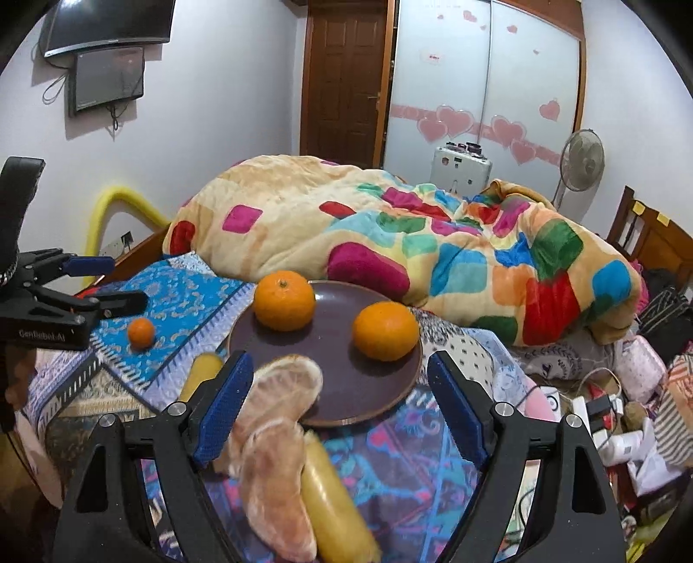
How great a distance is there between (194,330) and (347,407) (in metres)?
0.20

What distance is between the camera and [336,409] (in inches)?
8.15

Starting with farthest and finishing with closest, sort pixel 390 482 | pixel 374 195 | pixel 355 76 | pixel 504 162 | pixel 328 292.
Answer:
pixel 355 76 → pixel 504 162 → pixel 374 195 → pixel 328 292 → pixel 390 482

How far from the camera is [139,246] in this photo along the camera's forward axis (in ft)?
1.98

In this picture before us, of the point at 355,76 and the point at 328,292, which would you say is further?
the point at 355,76

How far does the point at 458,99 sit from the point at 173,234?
194.9 centimetres

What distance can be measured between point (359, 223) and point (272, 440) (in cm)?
46.2

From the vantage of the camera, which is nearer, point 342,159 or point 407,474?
point 407,474

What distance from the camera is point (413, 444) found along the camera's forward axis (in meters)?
0.19

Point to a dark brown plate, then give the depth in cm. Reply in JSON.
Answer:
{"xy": [334, 351], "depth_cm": 27.3}

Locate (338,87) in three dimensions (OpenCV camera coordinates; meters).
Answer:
(-0.002, -1.947, 2.079)

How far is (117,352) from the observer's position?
9.29 inches

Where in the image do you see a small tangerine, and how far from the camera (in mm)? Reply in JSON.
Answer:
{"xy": [141, 332], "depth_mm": 240}

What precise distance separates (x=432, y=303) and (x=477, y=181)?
1317 mm

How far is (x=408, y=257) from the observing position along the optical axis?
0.53 m

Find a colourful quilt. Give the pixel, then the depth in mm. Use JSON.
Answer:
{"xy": [390, 243], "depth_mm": 554}

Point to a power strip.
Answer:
(583, 415)

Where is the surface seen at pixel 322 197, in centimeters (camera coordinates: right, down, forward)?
(-4.4, -24.6, 70.9)

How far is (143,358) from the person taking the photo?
0.24 meters

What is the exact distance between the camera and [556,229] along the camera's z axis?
1.558ft

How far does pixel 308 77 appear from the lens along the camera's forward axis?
2.07 m
